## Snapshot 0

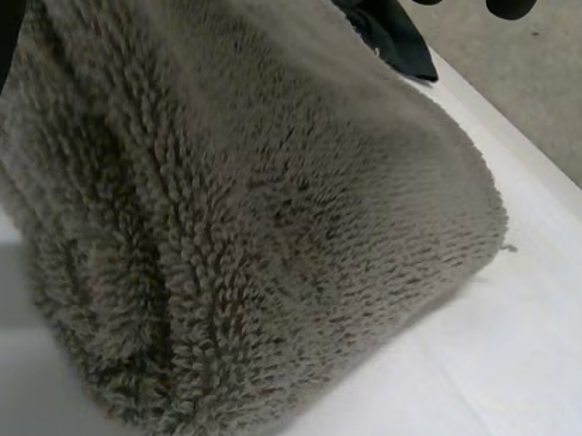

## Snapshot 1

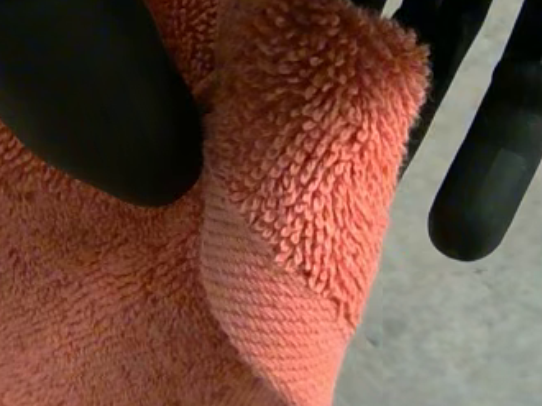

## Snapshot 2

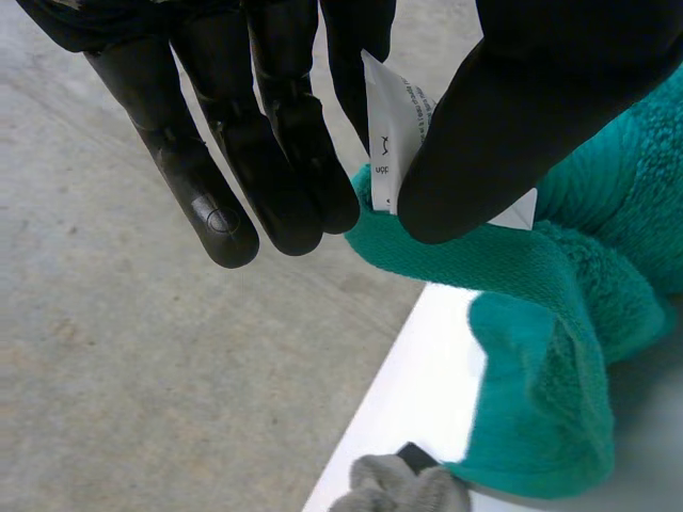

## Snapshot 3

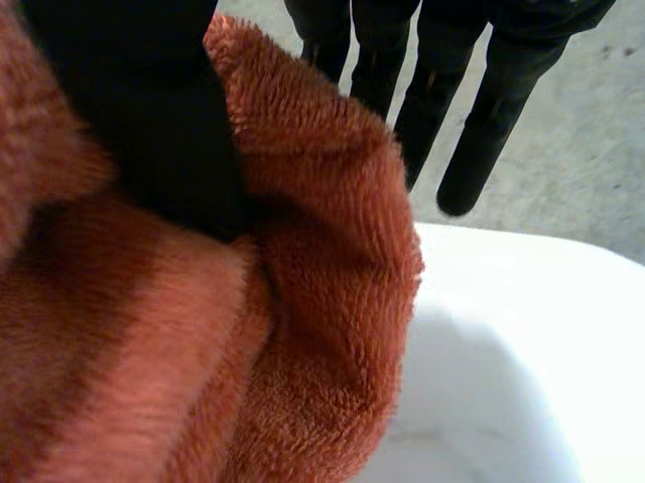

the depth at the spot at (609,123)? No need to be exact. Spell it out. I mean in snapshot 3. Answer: Forty-four centimetres
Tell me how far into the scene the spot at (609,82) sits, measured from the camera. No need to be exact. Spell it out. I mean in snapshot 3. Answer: Forty-three centimetres
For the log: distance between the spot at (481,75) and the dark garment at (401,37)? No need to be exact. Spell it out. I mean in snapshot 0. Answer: Twenty-seven centimetres
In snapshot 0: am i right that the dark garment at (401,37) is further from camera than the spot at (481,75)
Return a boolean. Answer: False
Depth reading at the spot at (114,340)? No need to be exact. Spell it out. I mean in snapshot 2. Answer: Fifty-eight centimetres
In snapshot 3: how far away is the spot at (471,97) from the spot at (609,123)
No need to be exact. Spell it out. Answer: Fifteen centimetres
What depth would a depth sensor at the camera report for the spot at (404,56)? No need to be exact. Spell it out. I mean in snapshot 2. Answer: Seventy-eight centimetres
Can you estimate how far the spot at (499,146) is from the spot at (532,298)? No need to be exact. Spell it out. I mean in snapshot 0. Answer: Twenty-nine centimetres
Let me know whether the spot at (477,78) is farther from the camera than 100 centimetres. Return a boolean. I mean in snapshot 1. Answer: False
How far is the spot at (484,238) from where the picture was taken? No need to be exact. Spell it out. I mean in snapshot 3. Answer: Forty-two centimetres
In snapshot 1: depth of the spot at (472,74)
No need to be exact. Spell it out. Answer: Sixty-six centimetres
